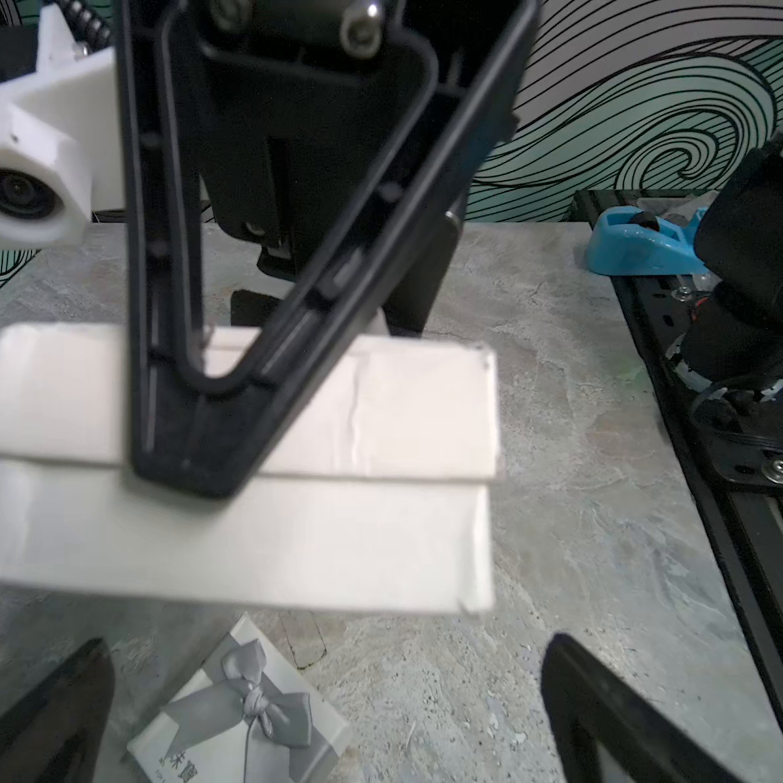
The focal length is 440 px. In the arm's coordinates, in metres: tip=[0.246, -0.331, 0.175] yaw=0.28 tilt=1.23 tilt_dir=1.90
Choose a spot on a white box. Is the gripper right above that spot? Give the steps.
White box: at (232, 543)
Where the gripper would land: (327, 647)
Gap right in the picture ~ -0.006 m
Gap up in the picture ~ -0.002 m
Picture right, in the arm's axes = (cos(yaw), sin(yaw)) = (cos(0.28), sin(0.28)) = (0.961, 0.276)
Picture up, in the arm's axes = (-sin(yaw), cos(yaw)) = (-0.276, 0.961)
Move = gap right * picture right + gap up * picture up = -0.006 * (0.961, 0.276) + (-0.002) * (-0.276, 0.961) = (-0.005, -0.004) m
Target = tip + move = (0.246, -0.331) + (-0.005, -0.004) = (0.241, -0.335) m
Length of the move = sqrt((-0.005)**2 + (-0.004)**2) = 0.006 m
Lined up (within 0.02 m)? 0.006 < 0.02, so yes
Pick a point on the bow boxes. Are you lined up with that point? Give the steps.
Bow boxes: at (245, 712)
Where the gripper would land: (327, 647)
Gap right in the picture ~ -0.057 m
Gap up in the picture ~ 0.012 m (measured parallel to the ground, though from here the point appears below the landing spot)
Picture right, in the arm's axes = (cos(yaw), sin(yaw)) = (cos(0.28), sin(0.28)) = (0.961, 0.276)
Picture up, in the arm's axes = (-sin(yaw), cos(yaw)) = (-0.276, 0.961)
Move = gap right * picture right + gap up * picture up = -0.057 * (0.961, 0.276) + 0.012 * (-0.276, 0.961) = (-0.058, -0.004) m
Target = tip + move = (0.246, -0.331) + (-0.058, -0.004) = (0.188, -0.335) m
Length of the move = sqrt((-0.058)**2 + (-0.004)**2) = 0.058 m
Lined up (within 0.02 m)? 0.058 >= 0.02, so no
